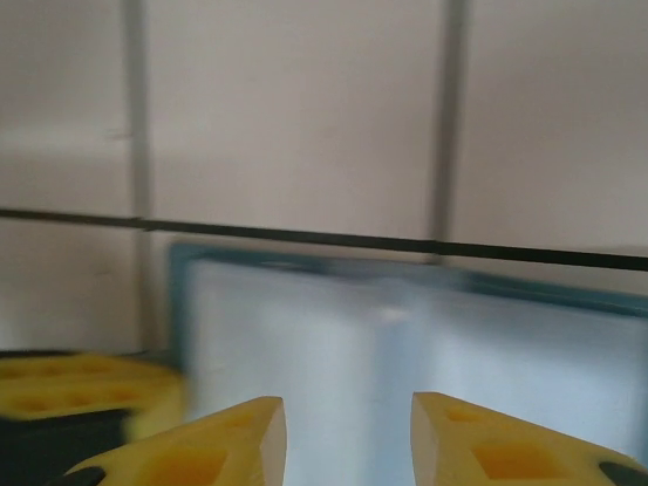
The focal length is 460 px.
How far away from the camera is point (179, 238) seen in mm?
159

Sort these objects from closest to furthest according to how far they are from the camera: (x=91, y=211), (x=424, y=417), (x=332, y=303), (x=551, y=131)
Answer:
1. (x=424, y=417)
2. (x=551, y=131)
3. (x=332, y=303)
4. (x=91, y=211)

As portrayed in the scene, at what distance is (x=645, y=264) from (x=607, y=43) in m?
0.06

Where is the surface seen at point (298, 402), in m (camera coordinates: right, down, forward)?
(-0.009, 0.054, 0.156)

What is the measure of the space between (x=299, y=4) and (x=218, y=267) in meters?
0.09

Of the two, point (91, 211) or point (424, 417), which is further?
point (91, 211)

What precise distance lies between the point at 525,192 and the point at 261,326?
9.1 cm

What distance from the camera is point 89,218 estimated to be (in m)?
0.17

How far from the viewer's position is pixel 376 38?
13.2 centimetres

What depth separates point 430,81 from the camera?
0.428 feet

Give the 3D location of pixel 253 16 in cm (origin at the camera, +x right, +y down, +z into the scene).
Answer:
(-2.1, -6.8, 13.9)

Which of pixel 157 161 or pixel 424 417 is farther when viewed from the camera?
pixel 157 161

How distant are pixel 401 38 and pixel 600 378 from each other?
115 mm

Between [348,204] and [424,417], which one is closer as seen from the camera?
[424,417]

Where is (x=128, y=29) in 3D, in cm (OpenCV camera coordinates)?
(-6.3, -6.8, 15.0)

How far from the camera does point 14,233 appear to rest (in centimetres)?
17.6

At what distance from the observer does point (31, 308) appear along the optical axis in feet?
0.59

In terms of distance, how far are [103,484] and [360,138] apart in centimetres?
10.7

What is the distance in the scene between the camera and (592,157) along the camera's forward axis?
0.12 metres

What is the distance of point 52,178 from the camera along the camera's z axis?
0.17 meters

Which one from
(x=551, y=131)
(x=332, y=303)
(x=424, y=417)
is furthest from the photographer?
(x=332, y=303)

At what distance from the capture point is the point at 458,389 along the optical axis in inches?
5.69

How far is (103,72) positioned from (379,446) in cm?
15.3
